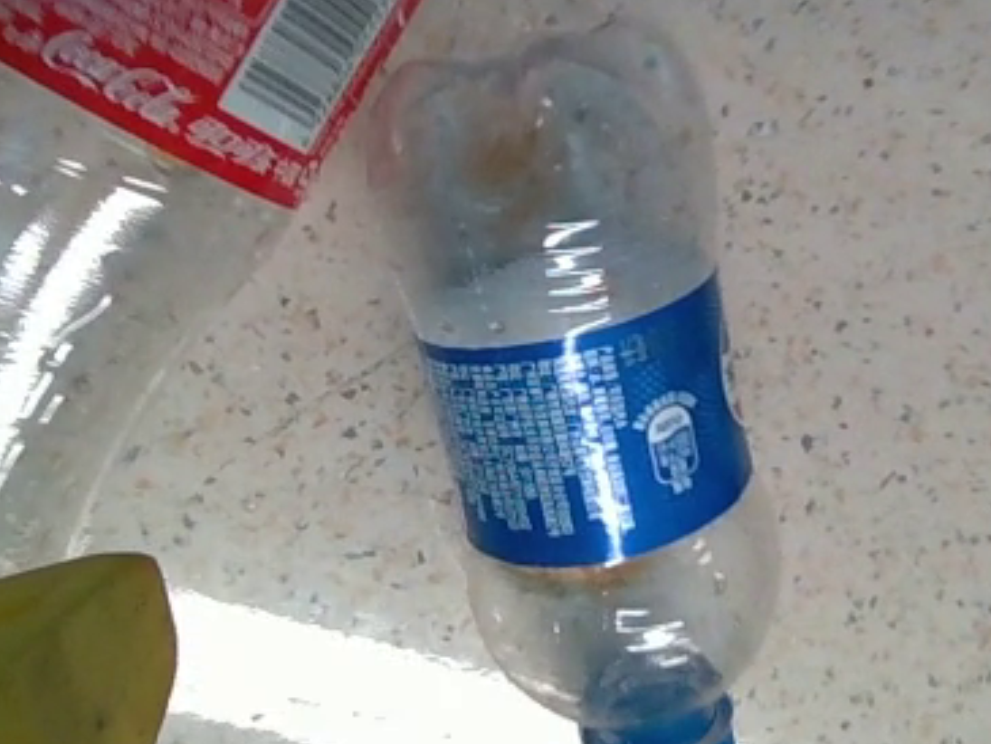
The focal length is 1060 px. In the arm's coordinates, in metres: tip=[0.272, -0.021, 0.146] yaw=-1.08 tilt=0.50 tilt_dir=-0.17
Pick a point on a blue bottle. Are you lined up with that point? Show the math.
Blue bottle: at (587, 435)
Where the gripper would land: (432, 382)
Error right in the picture: about 0.024 m
Error up in the picture: about -0.007 m
Picture right, in the arm's axes = (cos(yaw), sin(yaw)) = (cos(-1.08), sin(-1.08)) = (0.471, -0.882)
Picture up, in the arm's axes = (-sin(yaw), cos(yaw)) = (0.882, 0.471)
Move = error right * picture right + error up * picture up = 0.024 * (0.471, -0.882) + (-0.007) * (0.882, 0.471) = (0.005, -0.024) m
Goal = tip + move = (0.272, -0.021) + (0.005, -0.024) = (0.277, -0.045) m
Length of the move = sqrt(0.005^2 + (-0.024)^2) = 0.025 m
Lined up (within 0.02 m)? 0.025 >= 0.02, so no
